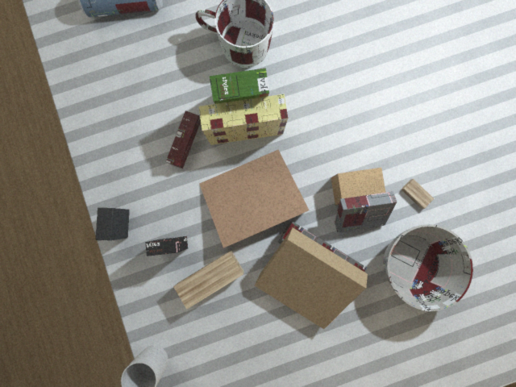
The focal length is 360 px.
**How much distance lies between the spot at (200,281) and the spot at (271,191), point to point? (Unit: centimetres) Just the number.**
18.9

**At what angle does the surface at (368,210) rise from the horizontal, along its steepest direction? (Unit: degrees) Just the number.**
62

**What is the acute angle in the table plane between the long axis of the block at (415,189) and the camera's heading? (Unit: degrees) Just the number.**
49

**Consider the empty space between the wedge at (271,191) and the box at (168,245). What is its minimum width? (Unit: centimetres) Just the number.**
5.5

